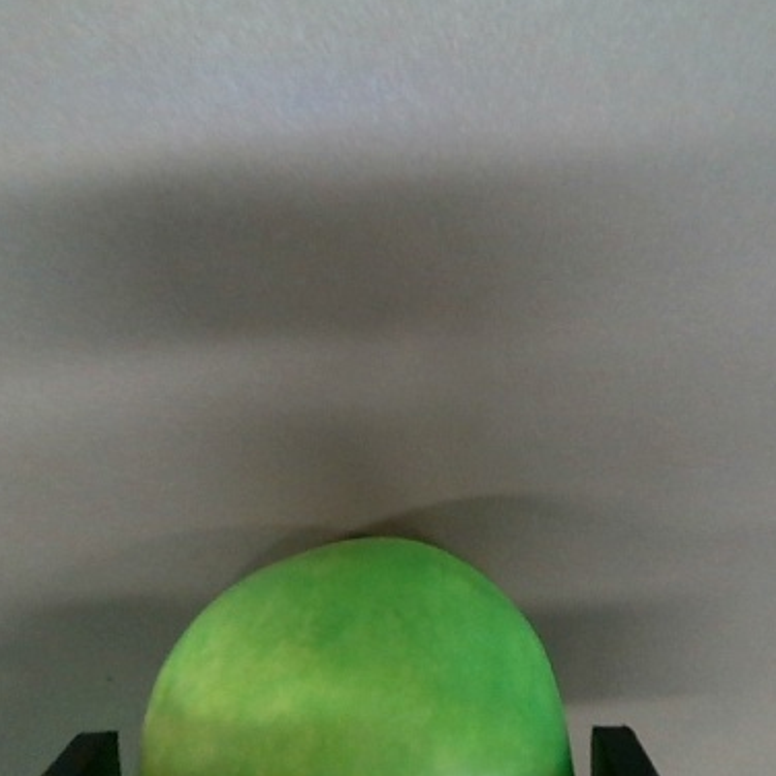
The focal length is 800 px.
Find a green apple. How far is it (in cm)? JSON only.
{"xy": [356, 774], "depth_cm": 11.6}
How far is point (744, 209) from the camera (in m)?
0.143
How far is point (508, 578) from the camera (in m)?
0.178
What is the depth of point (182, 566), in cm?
17.7
